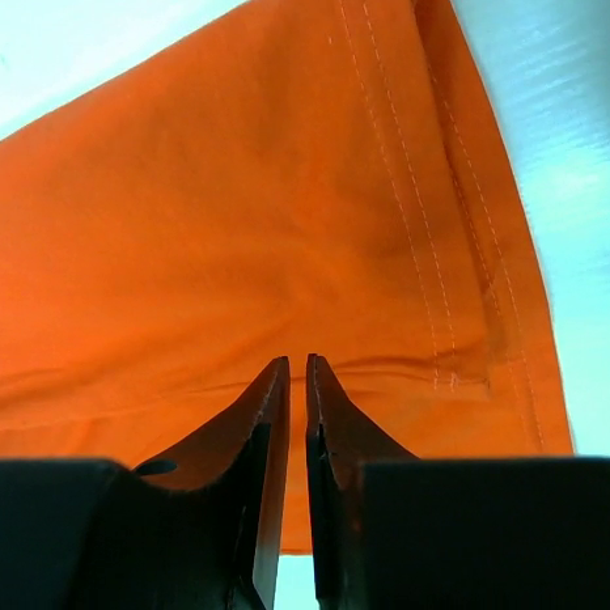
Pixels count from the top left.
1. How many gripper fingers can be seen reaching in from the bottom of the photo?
Two gripper fingers can be seen.
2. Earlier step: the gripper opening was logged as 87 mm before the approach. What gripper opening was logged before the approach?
The gripper opening was logged as 87 mm.
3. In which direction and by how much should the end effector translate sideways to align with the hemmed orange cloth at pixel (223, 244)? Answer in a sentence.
Laterally, the hemmed orange cloth at pixel (223, 244) lies away from the gripper tips by 2.9 cm left.
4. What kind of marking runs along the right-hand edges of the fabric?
Lines of pale stitching run along those edges.
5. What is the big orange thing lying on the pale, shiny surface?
A folded piece of cloth
